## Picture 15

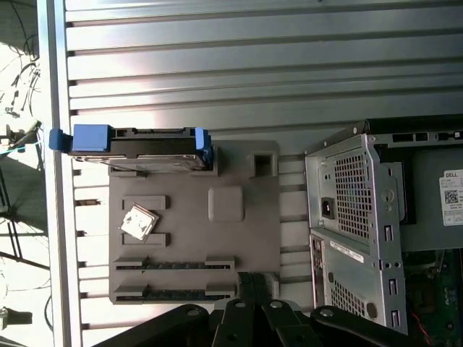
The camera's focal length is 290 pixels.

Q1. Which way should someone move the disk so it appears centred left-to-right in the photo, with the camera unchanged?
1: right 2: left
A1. 1

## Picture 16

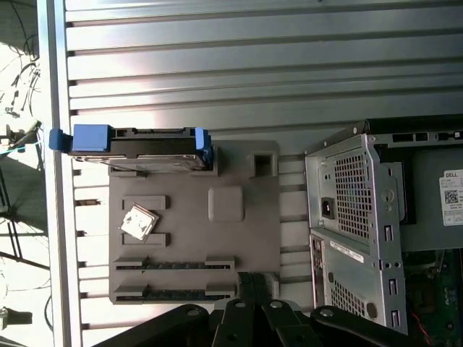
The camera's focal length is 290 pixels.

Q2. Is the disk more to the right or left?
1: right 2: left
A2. 2

